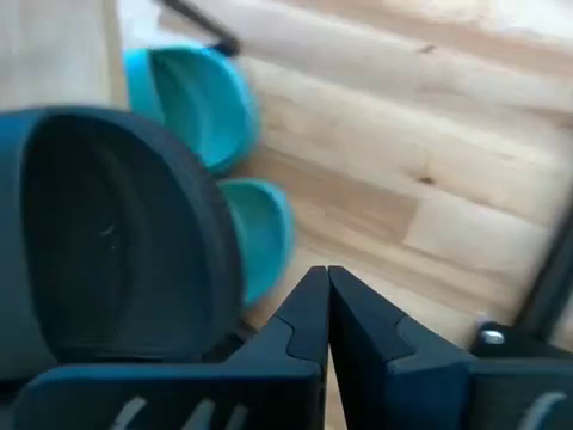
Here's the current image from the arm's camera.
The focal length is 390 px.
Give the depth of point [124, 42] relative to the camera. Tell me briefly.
In camera coordinates, point [124, 42] has a depth of 33 centimetres.

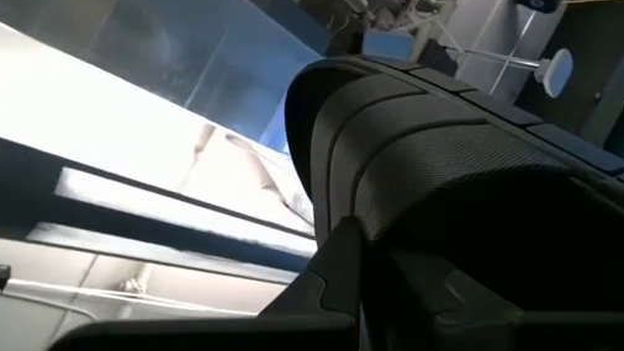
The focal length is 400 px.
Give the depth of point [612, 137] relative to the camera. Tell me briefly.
In camera coordinates, point [612, 137] has a depth of 325 centimetres.

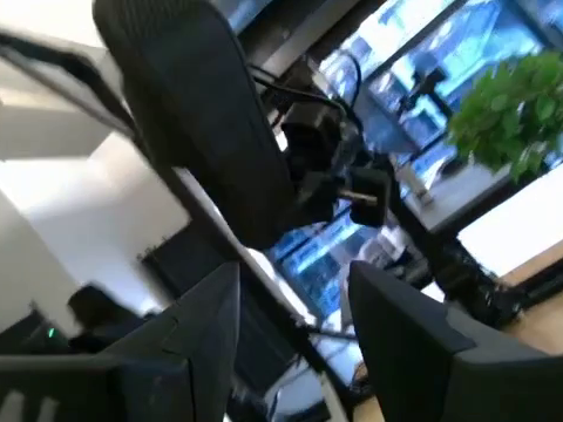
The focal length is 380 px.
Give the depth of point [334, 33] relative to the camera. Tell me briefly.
In camera coordinates, point [334, 33] has a depth of 353 centimetres.

